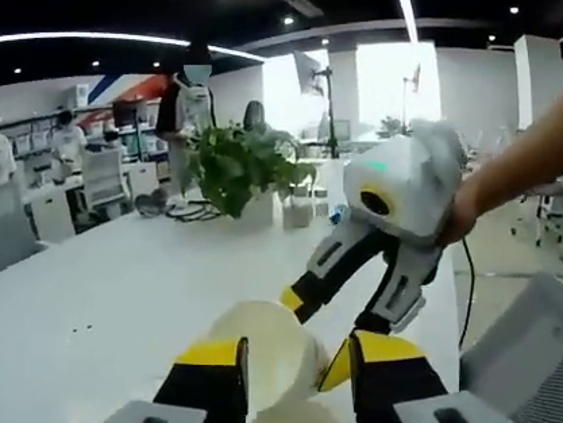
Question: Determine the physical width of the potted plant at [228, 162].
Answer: about 27.9 cm

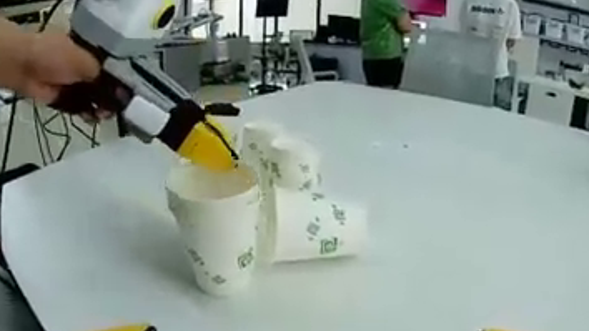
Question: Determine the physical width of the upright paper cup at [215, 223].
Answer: about 5.8 cm

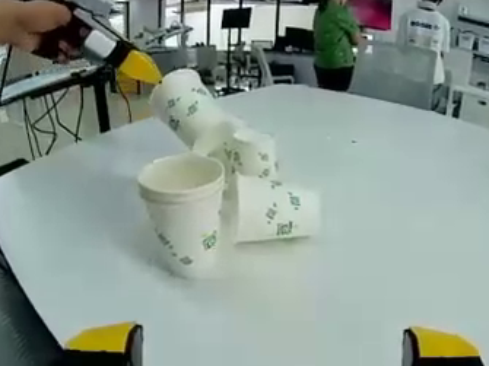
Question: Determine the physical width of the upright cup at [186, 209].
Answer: about 5.8 cm

